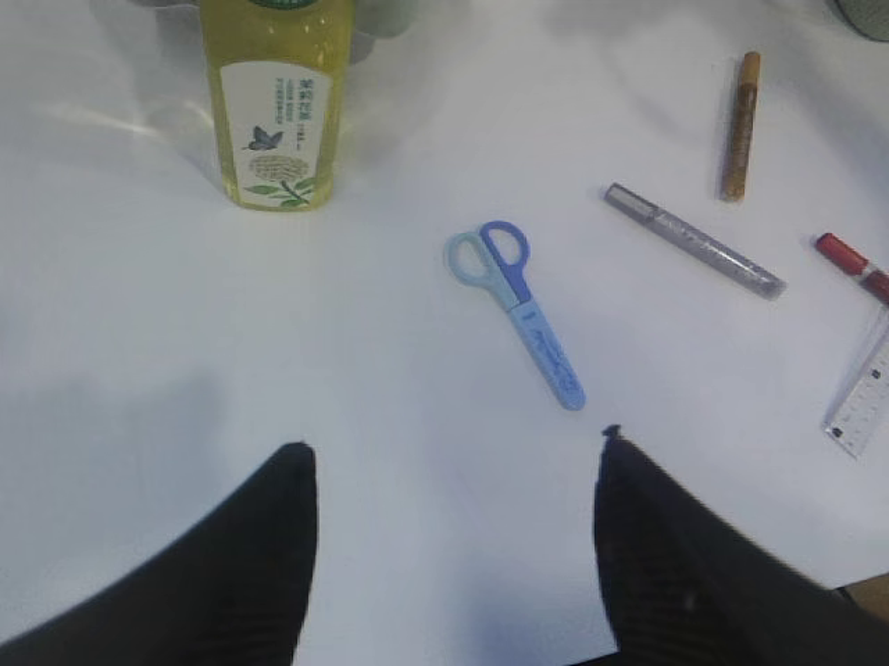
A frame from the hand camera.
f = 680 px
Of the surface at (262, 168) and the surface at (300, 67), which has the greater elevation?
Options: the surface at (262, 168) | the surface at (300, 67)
the surface at (300, 67)

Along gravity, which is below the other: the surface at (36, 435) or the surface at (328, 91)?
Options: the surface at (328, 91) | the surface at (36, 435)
the surface at (36, 435)

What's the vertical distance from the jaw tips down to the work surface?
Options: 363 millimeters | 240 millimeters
240 millimeters

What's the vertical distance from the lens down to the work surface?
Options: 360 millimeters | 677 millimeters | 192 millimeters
360 millimeters

